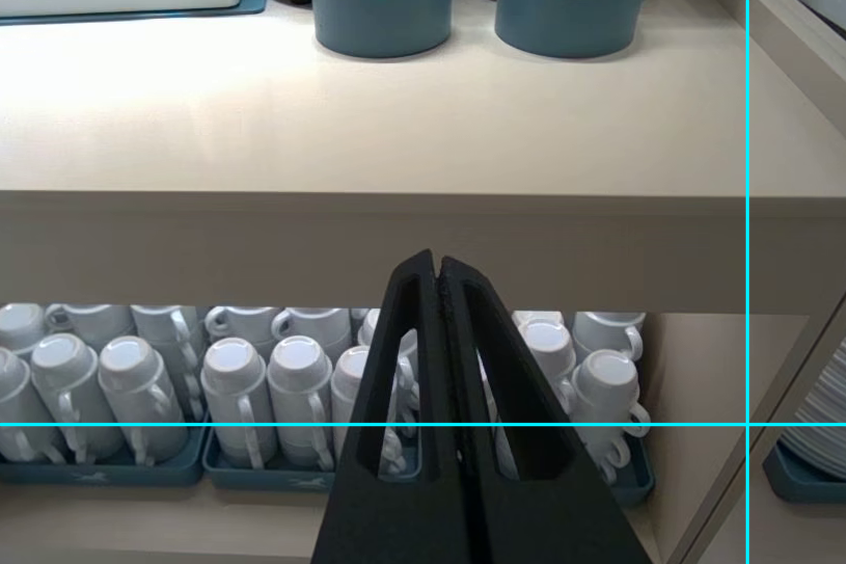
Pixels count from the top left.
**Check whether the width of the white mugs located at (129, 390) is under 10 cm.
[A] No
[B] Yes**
[B]

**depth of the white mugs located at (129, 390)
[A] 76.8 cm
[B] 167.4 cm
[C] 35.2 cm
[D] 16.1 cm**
[A]

